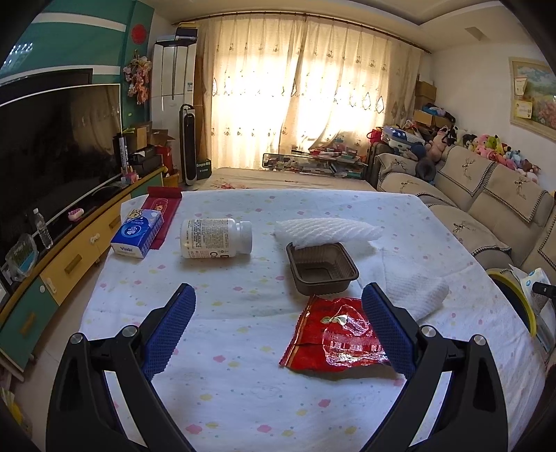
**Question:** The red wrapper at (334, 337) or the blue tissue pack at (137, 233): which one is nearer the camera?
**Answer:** The red wrapper

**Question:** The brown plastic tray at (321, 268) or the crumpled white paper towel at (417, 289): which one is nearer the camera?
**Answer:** The crumpled white paper towel

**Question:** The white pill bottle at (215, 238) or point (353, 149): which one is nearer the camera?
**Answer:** The white pill bottle at (215, 238)

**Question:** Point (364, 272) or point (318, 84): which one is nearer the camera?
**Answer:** Point (364, 272)

